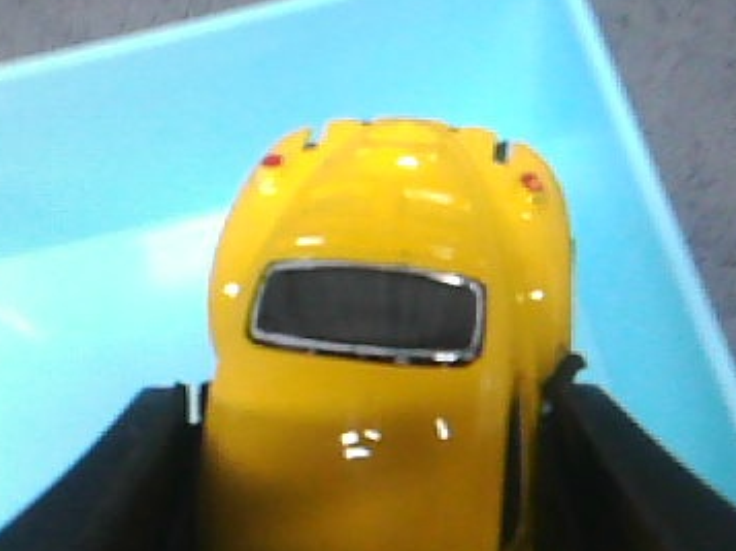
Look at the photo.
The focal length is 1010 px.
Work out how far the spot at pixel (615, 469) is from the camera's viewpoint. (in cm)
10 centimetres

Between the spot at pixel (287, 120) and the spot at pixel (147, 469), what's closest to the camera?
The spot at pixel (147, 469)

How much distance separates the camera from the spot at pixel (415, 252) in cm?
11 centimetres

